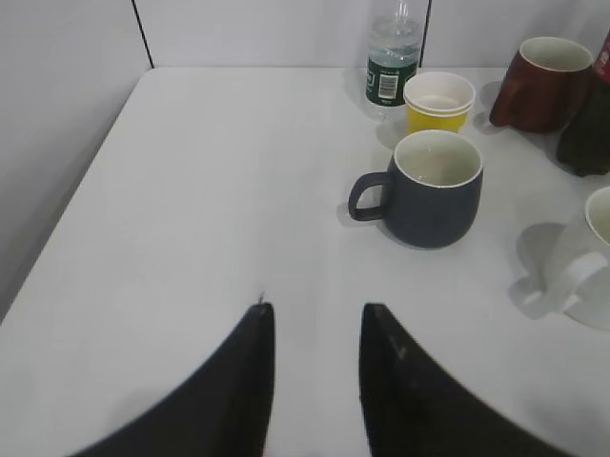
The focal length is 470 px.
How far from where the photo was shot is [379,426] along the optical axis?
0.094 meters

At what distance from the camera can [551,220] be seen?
1.520 ft

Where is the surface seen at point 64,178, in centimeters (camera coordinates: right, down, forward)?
(-28.6, -4.1, 56.2)

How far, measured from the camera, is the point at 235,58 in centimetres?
68.1

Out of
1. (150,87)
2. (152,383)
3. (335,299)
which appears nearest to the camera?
(152,383)

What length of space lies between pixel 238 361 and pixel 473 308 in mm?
348

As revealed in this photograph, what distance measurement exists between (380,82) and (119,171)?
0.316m

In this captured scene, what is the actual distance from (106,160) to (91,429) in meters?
0.309

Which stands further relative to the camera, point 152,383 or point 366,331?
point 152,383

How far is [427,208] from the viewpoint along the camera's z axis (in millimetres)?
401

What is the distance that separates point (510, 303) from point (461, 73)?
1.266 feet

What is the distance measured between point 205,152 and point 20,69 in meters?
0.199

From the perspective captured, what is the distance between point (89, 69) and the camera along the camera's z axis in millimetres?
569

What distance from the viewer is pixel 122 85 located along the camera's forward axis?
63.4 cm

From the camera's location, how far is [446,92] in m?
0.518

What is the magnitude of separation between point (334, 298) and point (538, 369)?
165mm

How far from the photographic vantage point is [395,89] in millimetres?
551

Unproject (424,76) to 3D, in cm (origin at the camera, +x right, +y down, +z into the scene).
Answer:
(12.9, -14.8, 51.0)

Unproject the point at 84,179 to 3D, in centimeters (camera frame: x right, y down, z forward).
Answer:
(-24.4, -3.7, 52.1)

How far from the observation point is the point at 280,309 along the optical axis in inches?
15.71

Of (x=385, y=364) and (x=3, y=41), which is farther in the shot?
(x=3, y=41)

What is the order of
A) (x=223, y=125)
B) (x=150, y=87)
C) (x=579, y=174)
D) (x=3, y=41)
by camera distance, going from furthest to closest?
1. (x=150, y=87)
2. (x=223, y=125)
3. (x=579, y=174)
4. (x=3, y=41)

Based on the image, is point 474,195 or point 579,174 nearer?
point 474,195
